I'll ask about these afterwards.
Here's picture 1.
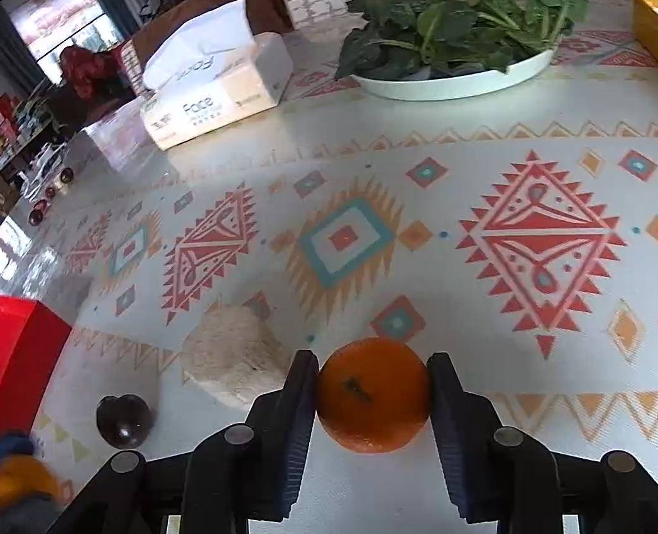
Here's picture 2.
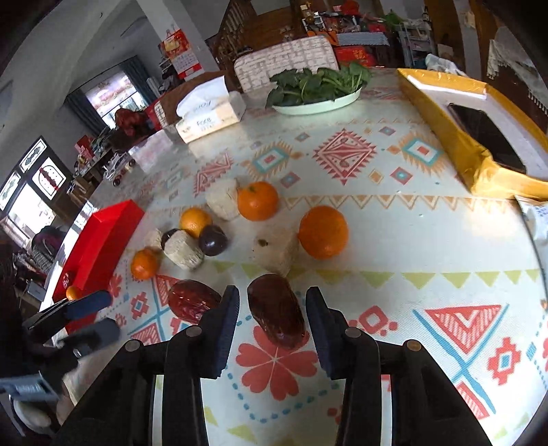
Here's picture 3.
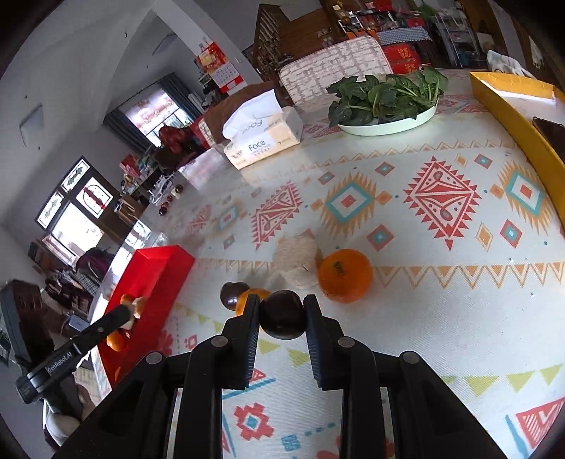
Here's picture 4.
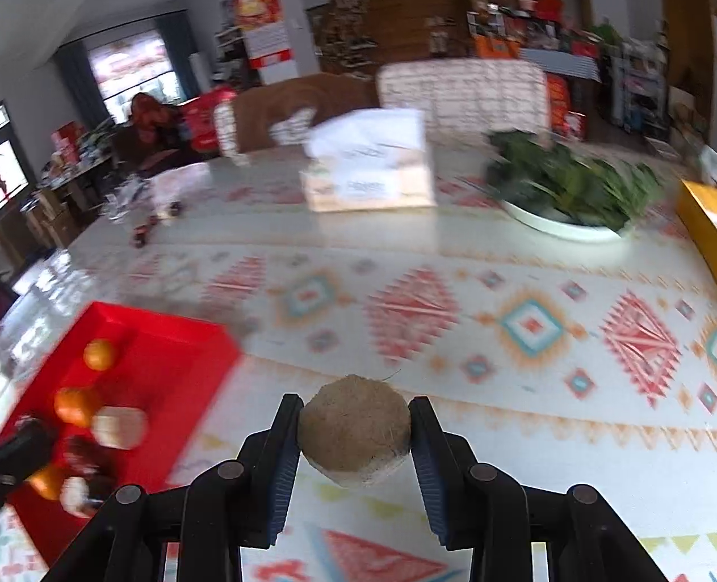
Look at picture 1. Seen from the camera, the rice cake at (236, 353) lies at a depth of 5 inches.
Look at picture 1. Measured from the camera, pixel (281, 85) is 13 inches away.
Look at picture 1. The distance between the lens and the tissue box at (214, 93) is 12 inches.
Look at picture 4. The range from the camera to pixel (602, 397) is 7 inches.
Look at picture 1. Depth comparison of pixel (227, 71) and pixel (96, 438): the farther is pixel (227, 71).
